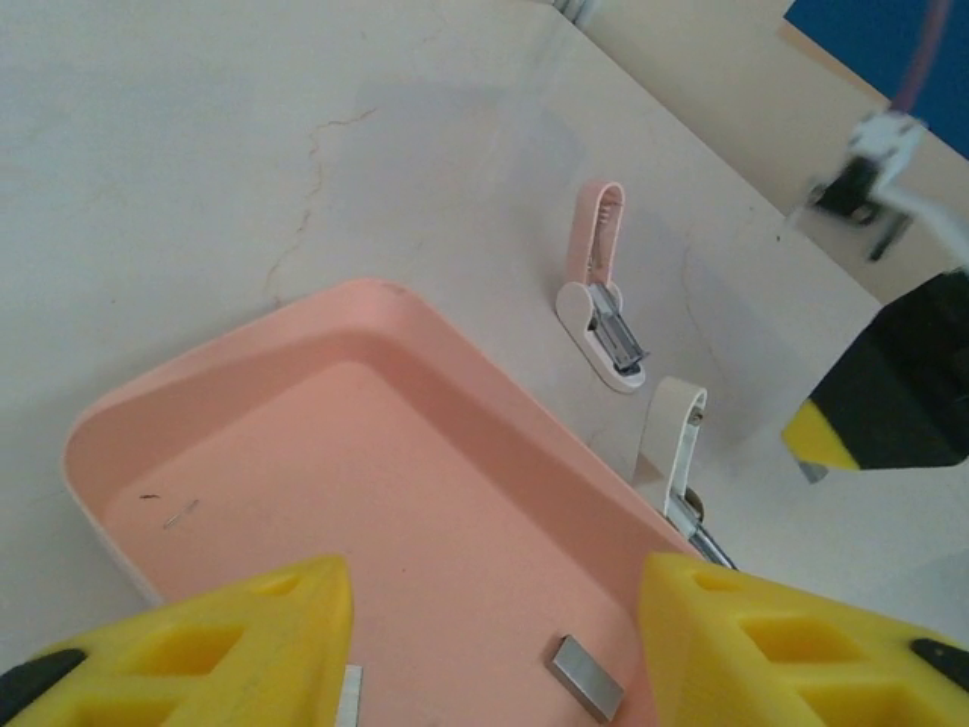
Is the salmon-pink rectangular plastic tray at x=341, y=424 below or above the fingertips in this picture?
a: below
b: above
b

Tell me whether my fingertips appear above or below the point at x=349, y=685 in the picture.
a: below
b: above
b

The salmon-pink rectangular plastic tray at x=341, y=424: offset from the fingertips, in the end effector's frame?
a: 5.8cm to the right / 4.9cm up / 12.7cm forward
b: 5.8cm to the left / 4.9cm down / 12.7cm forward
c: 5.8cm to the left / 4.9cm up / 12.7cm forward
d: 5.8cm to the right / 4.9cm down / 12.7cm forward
b

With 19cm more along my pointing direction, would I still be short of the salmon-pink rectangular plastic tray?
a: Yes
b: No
b

